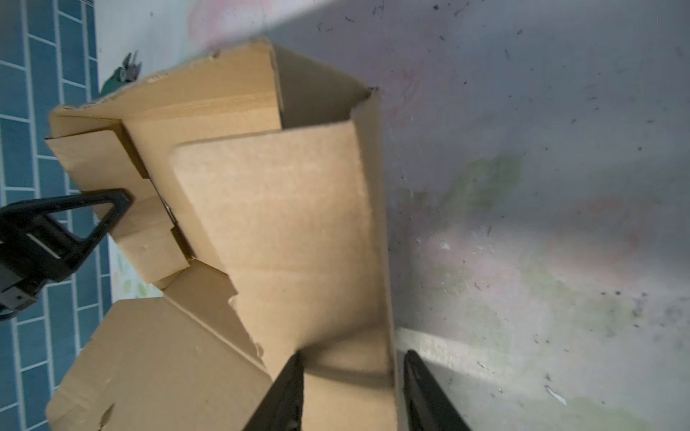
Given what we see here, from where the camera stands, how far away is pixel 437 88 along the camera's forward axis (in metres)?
0.167

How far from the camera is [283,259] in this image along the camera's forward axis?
75mm

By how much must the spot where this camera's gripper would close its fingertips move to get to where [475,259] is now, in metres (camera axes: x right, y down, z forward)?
(0.083, -0.028, 0.065)

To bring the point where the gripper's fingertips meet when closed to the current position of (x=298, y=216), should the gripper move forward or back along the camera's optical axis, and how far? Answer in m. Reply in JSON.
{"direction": "back", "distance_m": 0.030}

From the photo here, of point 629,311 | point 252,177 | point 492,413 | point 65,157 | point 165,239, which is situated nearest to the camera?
point 252,177

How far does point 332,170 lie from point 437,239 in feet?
0.444

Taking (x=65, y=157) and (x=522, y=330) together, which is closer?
(x=522, y=330)

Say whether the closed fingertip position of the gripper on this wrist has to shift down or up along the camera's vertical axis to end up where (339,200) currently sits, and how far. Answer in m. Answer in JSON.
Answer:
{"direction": "up", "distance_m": 0.056}

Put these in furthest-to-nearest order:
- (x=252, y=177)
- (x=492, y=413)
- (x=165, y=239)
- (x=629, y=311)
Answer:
1. (x=165, y=239)
2. (x=492, y=413)
3. (x=629, y=311)
4. (x=252, y=177)

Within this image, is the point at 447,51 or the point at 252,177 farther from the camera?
the point at 447,51

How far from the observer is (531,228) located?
0.471 ft

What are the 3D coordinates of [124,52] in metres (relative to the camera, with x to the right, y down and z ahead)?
(-0.420, -0.298, 0.455)

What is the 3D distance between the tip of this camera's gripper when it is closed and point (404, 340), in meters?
0.108

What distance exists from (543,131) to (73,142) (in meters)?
0.355

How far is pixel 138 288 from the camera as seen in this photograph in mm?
479

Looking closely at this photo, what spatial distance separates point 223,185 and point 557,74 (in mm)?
178

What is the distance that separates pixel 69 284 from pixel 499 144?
33.74 inches

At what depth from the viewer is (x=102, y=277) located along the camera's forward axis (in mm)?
596

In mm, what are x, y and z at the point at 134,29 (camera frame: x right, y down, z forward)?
(-374, -315, 424)

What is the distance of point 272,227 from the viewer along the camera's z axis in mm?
70

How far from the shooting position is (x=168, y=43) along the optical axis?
14.23 inches

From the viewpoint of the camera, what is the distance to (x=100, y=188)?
22.9cm

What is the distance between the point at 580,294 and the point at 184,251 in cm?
35.7

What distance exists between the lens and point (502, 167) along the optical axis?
0.490ft

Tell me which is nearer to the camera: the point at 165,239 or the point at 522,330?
the point at 522,330

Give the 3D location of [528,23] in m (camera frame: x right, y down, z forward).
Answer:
(0.103, -0.107, 0.140)

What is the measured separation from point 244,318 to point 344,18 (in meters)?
0.224
